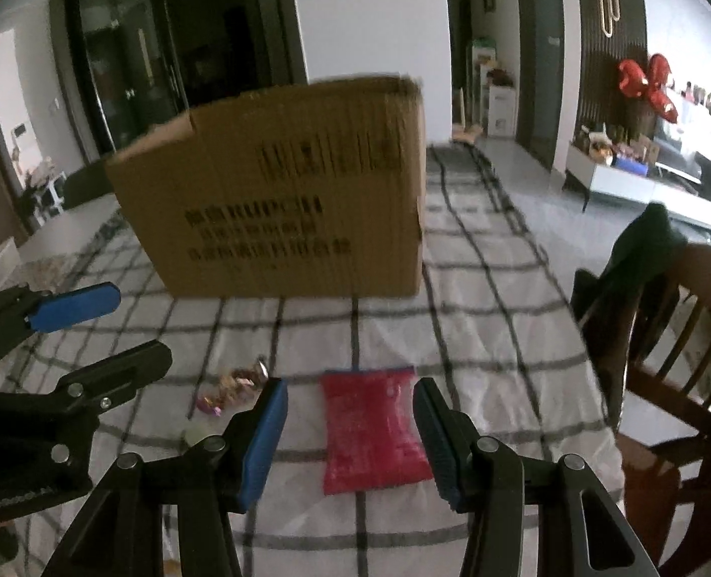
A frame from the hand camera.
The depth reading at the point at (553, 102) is 190.4 cm.
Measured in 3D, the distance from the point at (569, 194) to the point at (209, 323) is 246.7 cm.
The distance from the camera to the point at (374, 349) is 20.9 cm.
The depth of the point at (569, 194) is 184.3 cm.
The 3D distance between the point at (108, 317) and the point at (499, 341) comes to 37.8 cm.
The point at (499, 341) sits 19.9 cm from the camera.
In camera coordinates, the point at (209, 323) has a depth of 24.1 cm.
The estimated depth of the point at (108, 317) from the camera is 26.2 cm.
